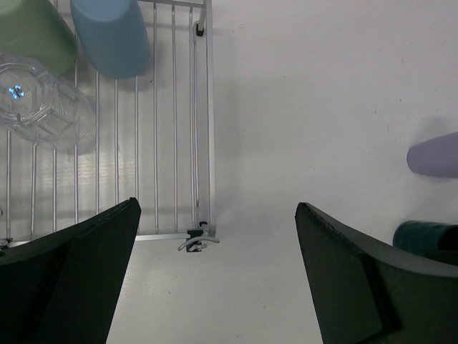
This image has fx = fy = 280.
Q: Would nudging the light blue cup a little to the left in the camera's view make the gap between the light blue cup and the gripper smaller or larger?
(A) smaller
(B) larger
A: B
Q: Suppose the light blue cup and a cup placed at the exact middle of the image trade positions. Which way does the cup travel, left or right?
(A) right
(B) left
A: B
